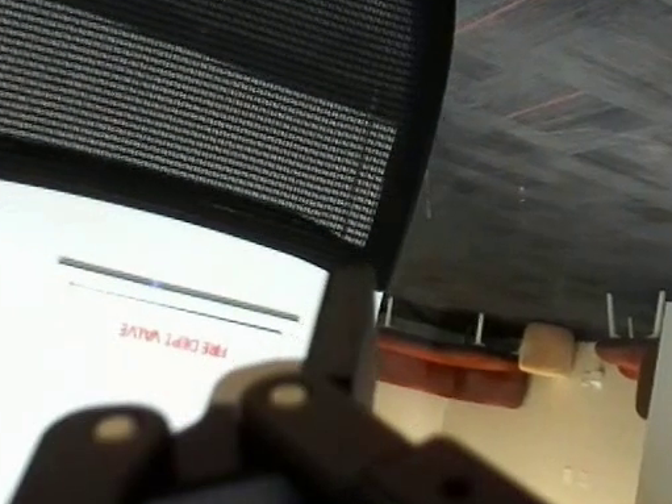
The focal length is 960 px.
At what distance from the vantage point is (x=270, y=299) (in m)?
3.012

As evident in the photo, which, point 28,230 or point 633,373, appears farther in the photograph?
point 633,373

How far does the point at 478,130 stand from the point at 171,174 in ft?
8.944

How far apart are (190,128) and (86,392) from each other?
2.059m

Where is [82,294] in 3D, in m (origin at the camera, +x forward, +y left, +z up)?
(2.782, 0.691, -0.112)

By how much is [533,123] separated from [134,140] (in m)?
2.579

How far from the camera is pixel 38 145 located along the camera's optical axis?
82.0cm

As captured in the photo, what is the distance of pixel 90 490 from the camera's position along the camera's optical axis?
0.103 meters

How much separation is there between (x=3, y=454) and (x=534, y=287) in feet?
13.267

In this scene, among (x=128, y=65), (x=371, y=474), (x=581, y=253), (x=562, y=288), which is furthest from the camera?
(x=562, y=288)

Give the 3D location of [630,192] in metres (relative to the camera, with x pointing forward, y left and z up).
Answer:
(3.741, -1.177, 0.235)

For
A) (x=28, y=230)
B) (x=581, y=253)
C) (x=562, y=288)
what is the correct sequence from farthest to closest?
(x=562, y=288), (x=581, y=253), (x=28, y=230)

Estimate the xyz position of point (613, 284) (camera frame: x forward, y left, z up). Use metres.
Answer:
(5.463, -1.608, -0.193)

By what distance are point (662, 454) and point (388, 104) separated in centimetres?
446.3

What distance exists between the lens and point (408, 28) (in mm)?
886

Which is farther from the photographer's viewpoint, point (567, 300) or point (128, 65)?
point (567, 300)

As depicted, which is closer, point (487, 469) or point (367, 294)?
point (487, 469)

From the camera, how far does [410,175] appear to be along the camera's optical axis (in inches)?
35.19

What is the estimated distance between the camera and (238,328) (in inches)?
116.57

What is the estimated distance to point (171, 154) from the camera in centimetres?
84.4

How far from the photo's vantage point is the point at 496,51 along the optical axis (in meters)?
2.737

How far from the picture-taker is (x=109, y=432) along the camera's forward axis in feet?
0.364

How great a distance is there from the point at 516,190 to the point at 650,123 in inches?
43.96
